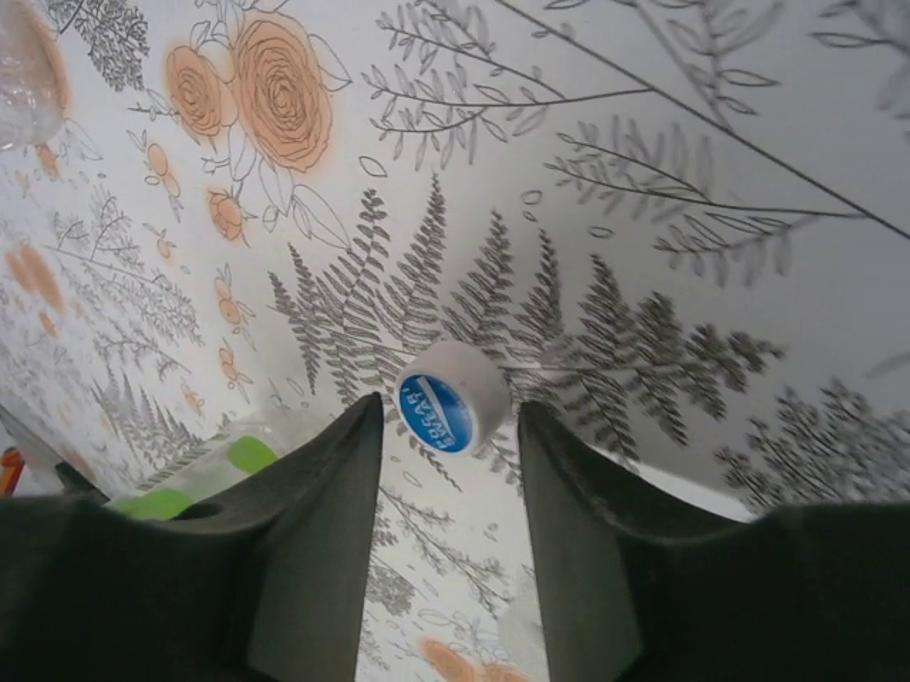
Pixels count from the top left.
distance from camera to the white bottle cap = 13.9 centimetres
